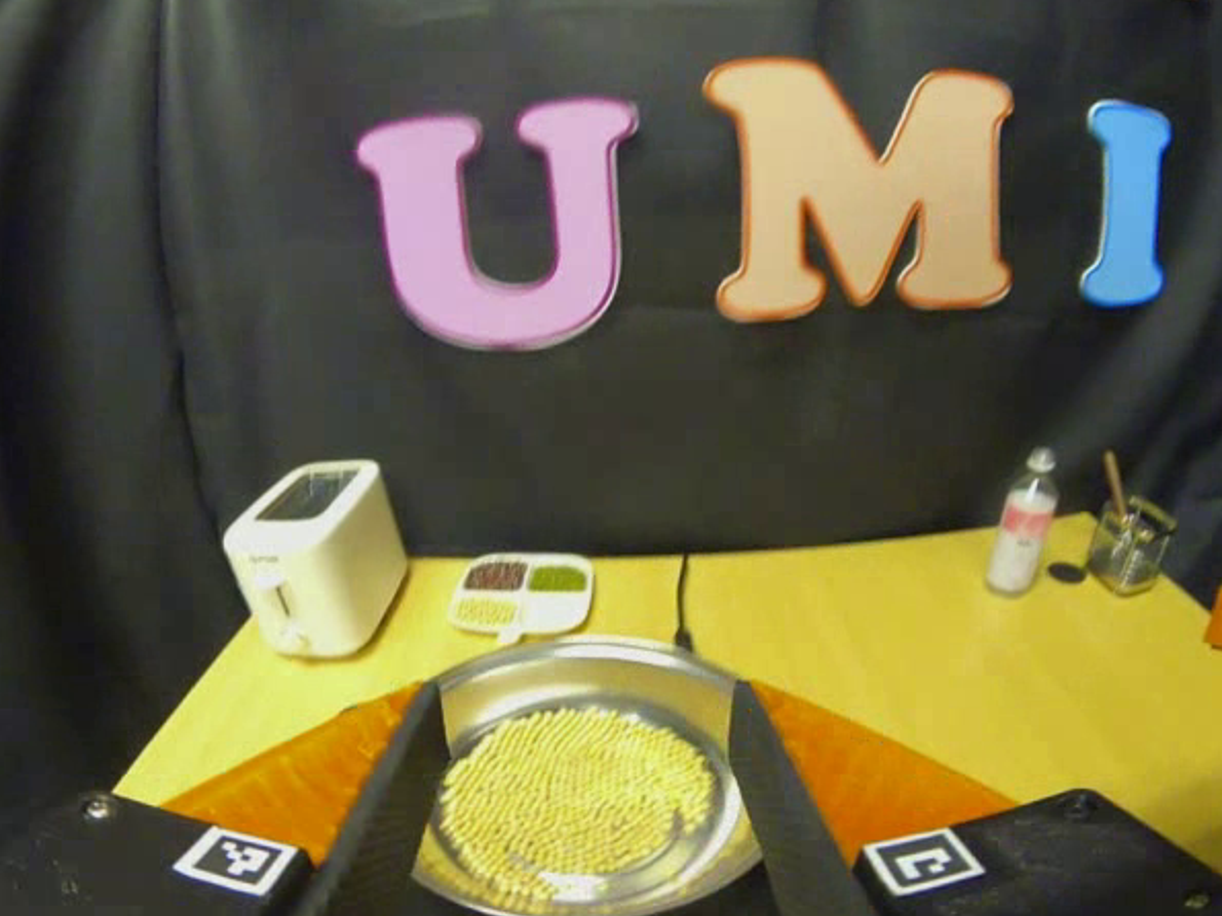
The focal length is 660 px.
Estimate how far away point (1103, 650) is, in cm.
49.4
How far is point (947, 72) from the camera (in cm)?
54.7
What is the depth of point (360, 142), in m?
0.638
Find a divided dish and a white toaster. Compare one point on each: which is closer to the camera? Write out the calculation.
Divided dish: at (520, 594), depth ≈ 71.2 cm
White toaster: at (315, 555), depth ≈ 56.0 cm
Comparison: 56.0 < 71.2
Answer: white toaster
